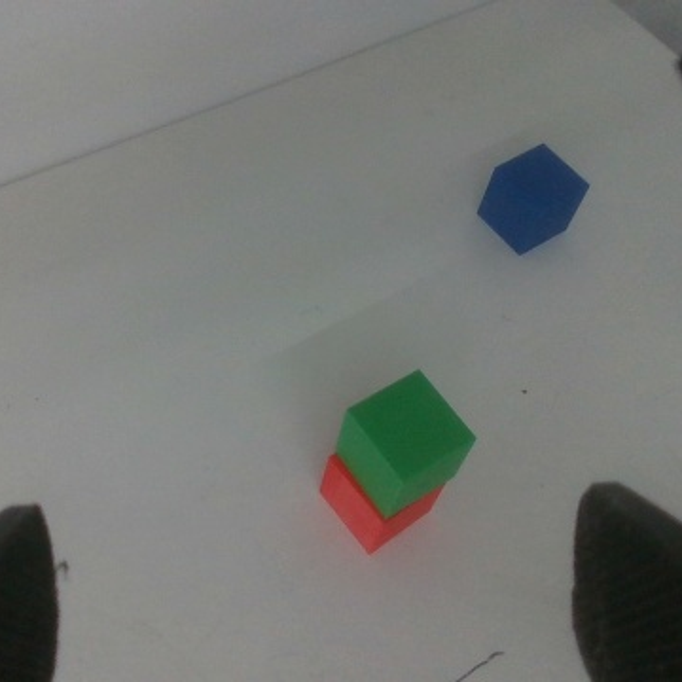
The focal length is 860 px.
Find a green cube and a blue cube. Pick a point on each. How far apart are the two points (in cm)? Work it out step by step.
Green cube: pixel (408, 442), depth: about 42.9 cm
Blue cube: pixel (538, 188), depth: about 61.5 cm
Difference across the image: about 19.9 cm
Depth difference = 61.5 - 42.9 = 18.6 cm
Total distance = sqrt(difference across the image^2 + depth difference^2) = sqrt(19.9^2 + 18.6^2) = 27.2 cm
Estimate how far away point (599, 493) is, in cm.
11.2
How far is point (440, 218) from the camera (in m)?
0.690
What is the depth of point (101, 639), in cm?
48.1
